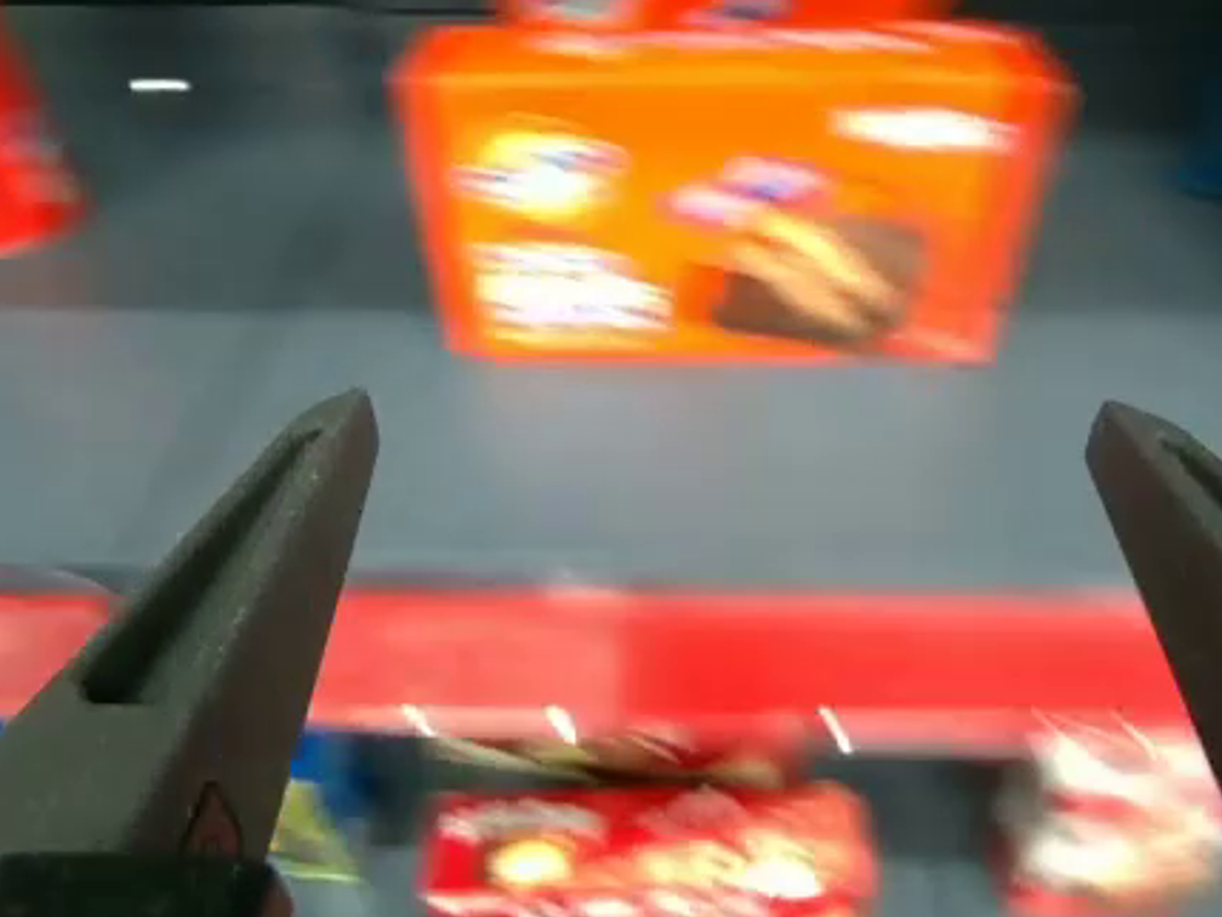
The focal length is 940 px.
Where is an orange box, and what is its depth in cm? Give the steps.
Position in the image: (750, 192)
Endpoints: (732, 32), (732, 357)
Apparent size = 357 − 32 = 325 px
Actual size ≈ 10.4 cm
Depth = focal length × actual size / apparent size = 940 × 10.4 / 325 = 30.1 cm
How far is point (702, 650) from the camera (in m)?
0.261
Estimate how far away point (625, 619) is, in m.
0.258
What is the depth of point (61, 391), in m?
0.321
